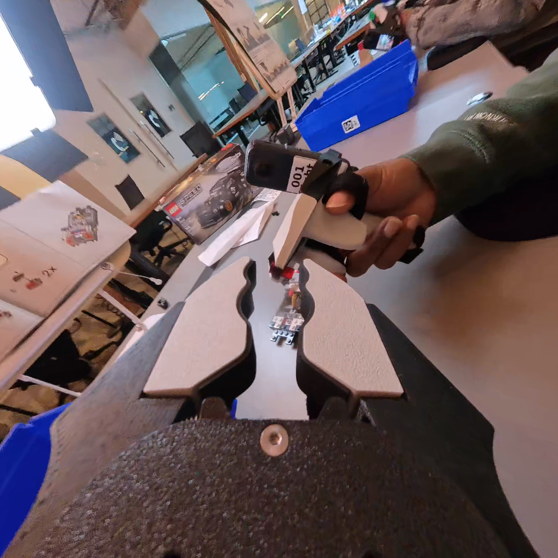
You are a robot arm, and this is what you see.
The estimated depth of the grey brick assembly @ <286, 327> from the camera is 11.4 inches.
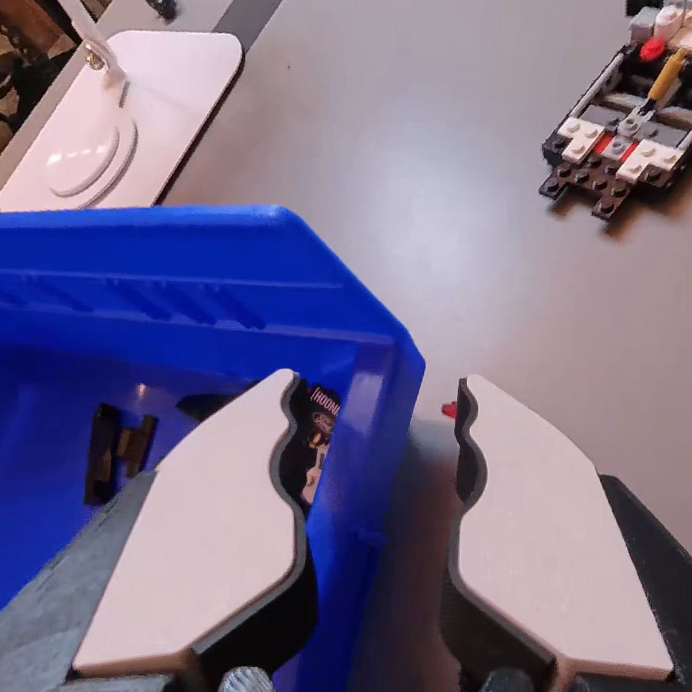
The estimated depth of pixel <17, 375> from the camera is 12.6 inches.
